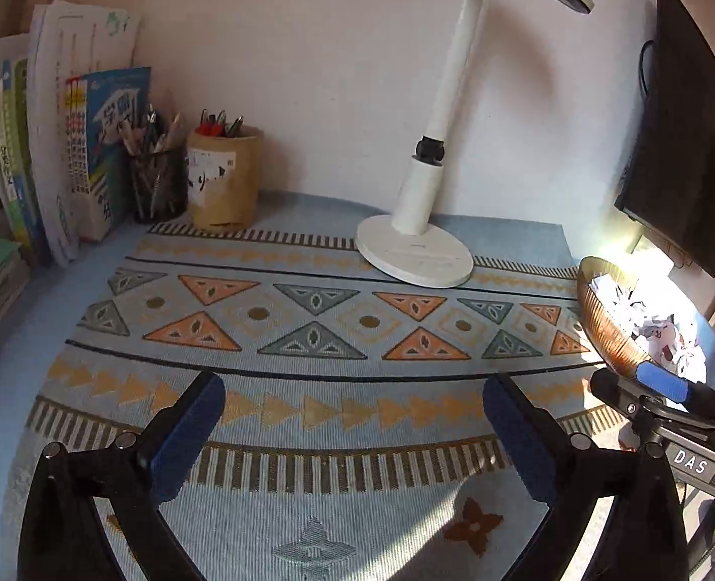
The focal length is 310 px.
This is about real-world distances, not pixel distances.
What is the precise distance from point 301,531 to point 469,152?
488 millimetres

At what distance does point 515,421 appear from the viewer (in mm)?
82

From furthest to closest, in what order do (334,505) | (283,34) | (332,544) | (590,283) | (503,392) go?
(590,283) > (283,34) > (334,505) > (332,544) > (503,392)

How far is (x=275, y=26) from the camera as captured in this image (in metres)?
0.278

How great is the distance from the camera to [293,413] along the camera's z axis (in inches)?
7.58

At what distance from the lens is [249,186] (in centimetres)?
33.3

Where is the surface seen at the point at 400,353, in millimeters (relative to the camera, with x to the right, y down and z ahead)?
(36, 53, 257)

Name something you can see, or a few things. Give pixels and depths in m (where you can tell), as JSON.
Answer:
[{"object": "patterned blue mat", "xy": [304, 453], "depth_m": 0.171}, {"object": "white desk lamp", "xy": [415, 251], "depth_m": 0.372}, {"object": "dark monitor", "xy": [688, 149]}, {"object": "dark mesh pen cup", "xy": [159, 186]}, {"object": "bowl", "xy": [602, 321], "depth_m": 0.261}, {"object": "brown pen holder", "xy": [223, 177], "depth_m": 0.303}]

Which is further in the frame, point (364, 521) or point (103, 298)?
point (103, 298)

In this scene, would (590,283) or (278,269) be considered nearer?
(278,269)

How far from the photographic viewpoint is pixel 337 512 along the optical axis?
144mm

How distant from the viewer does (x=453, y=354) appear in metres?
0.267

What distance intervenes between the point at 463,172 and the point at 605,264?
0.279 metres

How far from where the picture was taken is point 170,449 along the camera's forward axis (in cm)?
6.4

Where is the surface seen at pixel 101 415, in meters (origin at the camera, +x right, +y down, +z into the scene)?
(-0.172, 0.086, 0.143)

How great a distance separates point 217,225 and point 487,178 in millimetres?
405

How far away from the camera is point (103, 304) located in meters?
0.217

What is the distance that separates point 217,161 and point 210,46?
0.613 ft
